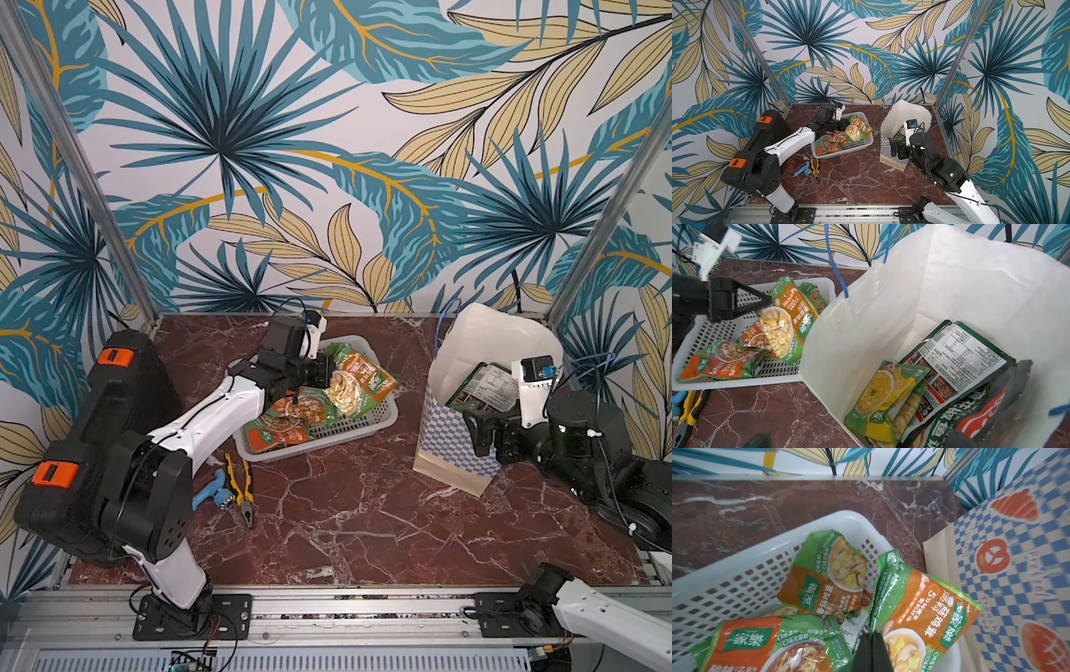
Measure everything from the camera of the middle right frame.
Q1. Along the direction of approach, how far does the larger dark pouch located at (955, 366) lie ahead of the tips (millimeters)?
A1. 200

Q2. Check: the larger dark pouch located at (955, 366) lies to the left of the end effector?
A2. nope

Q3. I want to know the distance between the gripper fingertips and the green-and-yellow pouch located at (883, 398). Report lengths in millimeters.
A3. 276

